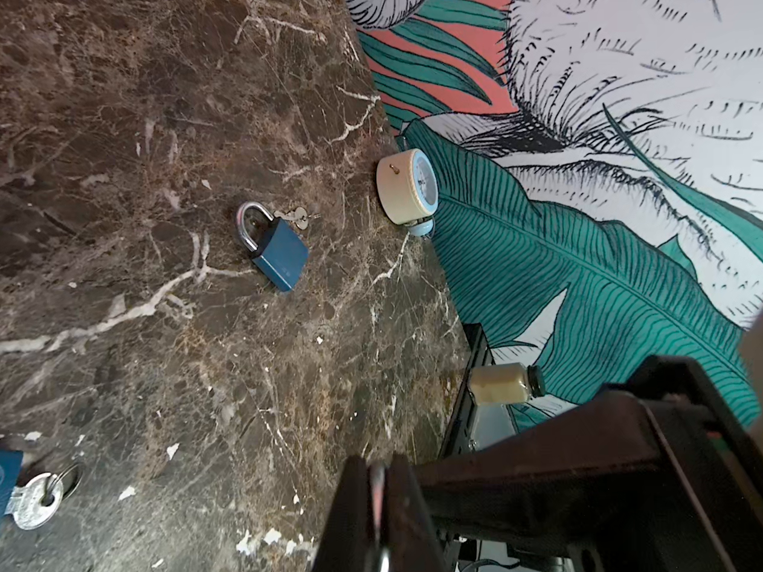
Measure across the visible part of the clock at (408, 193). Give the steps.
Real size ≈ 8.1 cm
Opposite edges: (397, 154), (417, 220)
Apparent size = √((417 − 397)² + (220 − 154)²) = 69 px
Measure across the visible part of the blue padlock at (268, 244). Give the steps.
Real size ≈ 4.3 cm
Opposite edges: (252, 260), (289, 224)
Apparent size = √((289 − 252)² + (260 − 224)²) = 52 px
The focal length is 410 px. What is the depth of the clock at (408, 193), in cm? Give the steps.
Depth = focal length × real size / apparent size = 410 × 8.1 / 69 = 48.1 cm
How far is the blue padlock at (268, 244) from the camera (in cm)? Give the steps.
Depth = focal length × real size / apparent size = 410 × 4.3 / 52 = 33.9 cm
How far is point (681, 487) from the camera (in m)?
0.098
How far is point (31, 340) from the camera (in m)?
0.192
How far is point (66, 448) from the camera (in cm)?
19.4
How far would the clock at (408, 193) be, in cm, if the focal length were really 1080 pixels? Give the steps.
Depth = focal length × real size / apparent size = 1080 × 8.1 / 69 = 126.8 cm
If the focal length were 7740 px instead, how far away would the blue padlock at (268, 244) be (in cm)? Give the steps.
Depth = focal length × real size / apparent size = 7740 × 4.3 / 52 = 640.0 cm
